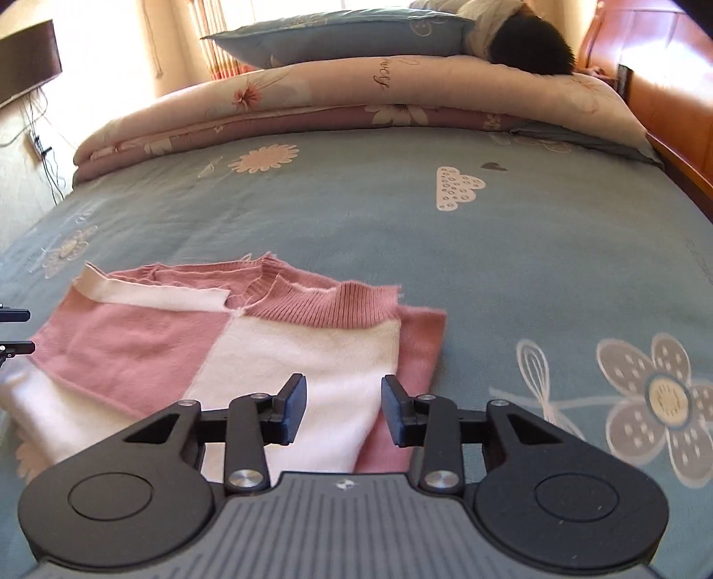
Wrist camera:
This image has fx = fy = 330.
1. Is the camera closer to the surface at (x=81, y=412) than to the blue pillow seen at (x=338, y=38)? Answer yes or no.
yes
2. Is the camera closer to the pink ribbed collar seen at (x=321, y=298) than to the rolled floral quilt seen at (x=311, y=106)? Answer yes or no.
yes
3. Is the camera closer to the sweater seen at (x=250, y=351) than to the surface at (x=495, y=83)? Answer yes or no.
yes
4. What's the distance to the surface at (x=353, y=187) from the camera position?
Around 45.3cm.
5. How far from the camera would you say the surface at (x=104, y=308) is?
About 32.1cm.
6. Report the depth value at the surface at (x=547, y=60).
The depth is 47.8cm.
